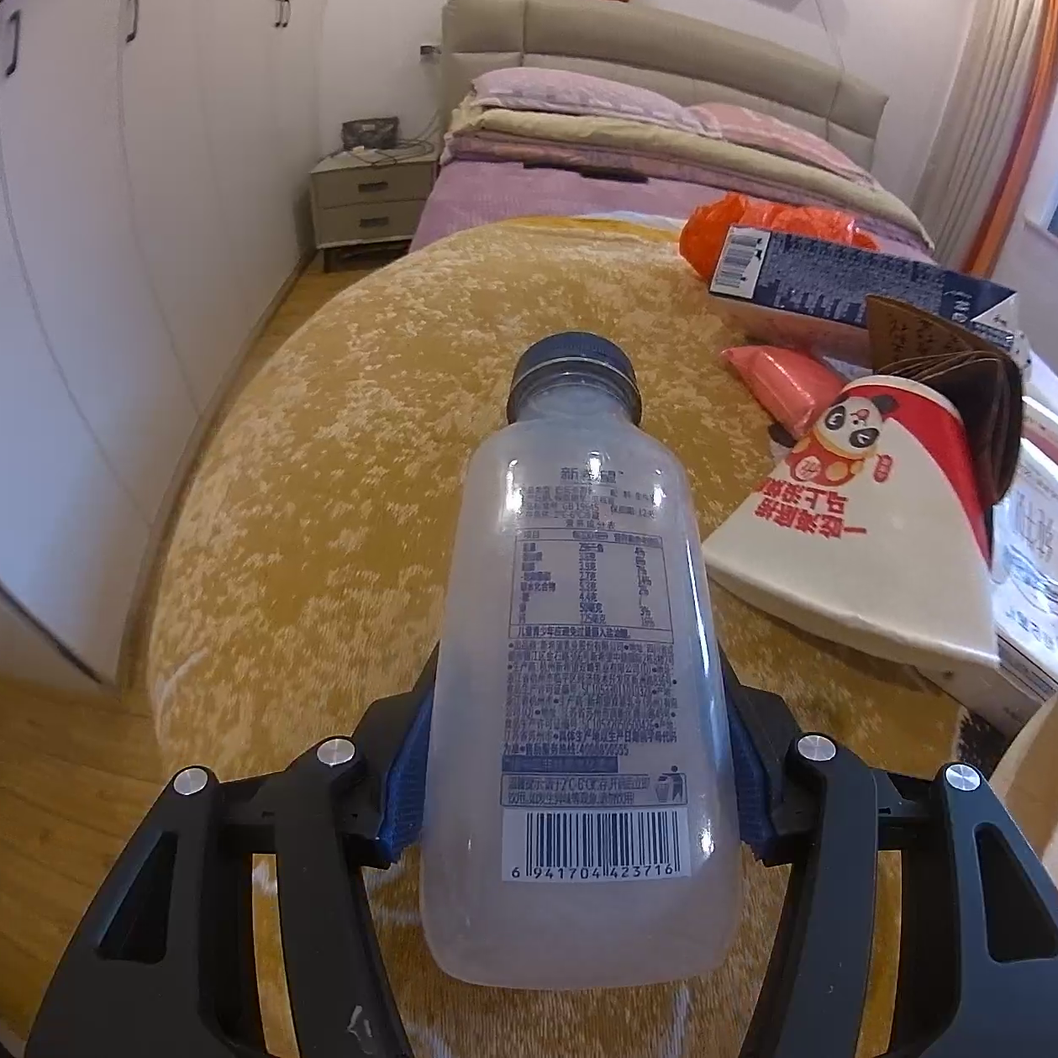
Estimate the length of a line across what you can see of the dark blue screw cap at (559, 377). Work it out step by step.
True span ≈ 3.6 cm
Edge pixels: (513, 377), (636, 378)
Apparent span = √((636 - 513)² + (378 - 377)²) = 123 px
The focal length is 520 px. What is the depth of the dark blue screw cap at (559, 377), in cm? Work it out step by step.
Depth = focal length × true span / apparent span = 520 × 3.6 / 123 = 15.2 cm
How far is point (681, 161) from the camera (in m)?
1.20
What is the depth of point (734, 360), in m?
0.21
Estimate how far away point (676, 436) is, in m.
0.19
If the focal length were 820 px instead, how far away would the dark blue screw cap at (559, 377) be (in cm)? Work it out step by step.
Depth = focal length × true span / apparent span = 820 × 3.6 / 123 = 24.0 cm
